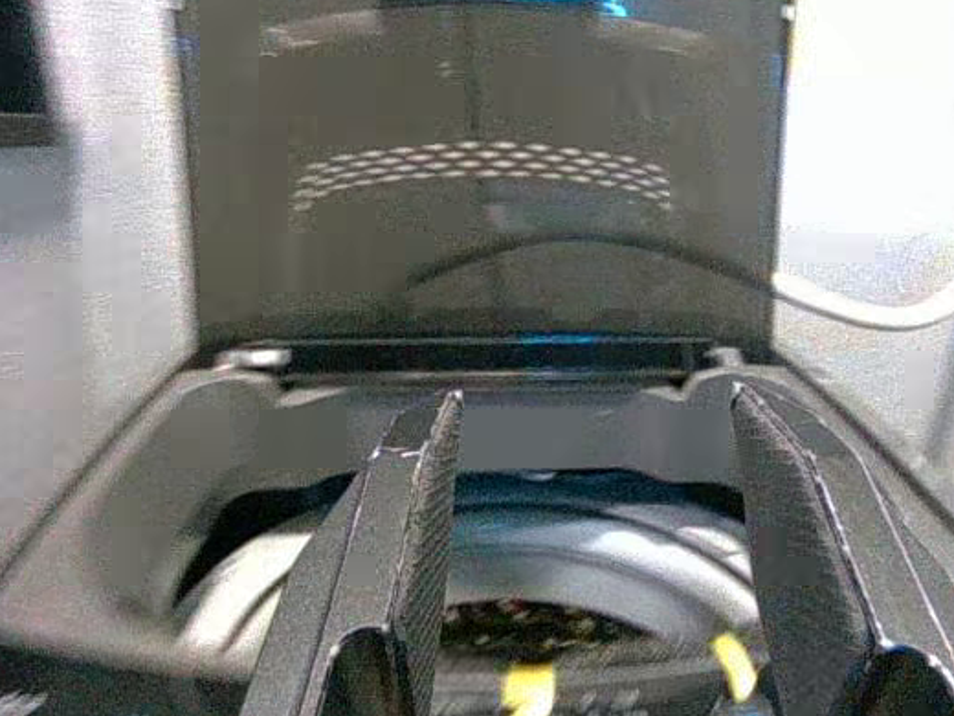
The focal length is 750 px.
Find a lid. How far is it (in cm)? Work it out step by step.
Position in the image: (463, 133)
Edge pixels: (190, 136), (779, 140)
Size in pixels = √((779 − 190)² + (140 − 136)²) = 589 px
Actual size ≈ 38.7 cm
Distance = focal length × actual size / size in pixels = 750 × 38.7 / 589 = 49.3 cm
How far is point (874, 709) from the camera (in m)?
0.070
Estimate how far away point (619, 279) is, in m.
0.530
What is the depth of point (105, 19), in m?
0.594
